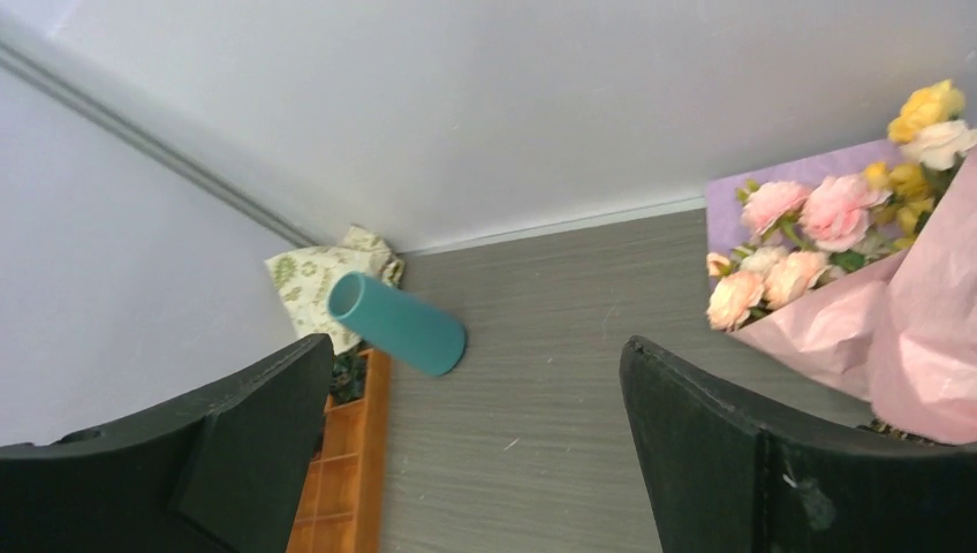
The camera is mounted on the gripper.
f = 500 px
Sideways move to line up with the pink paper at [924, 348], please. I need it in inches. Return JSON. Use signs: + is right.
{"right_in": 14}
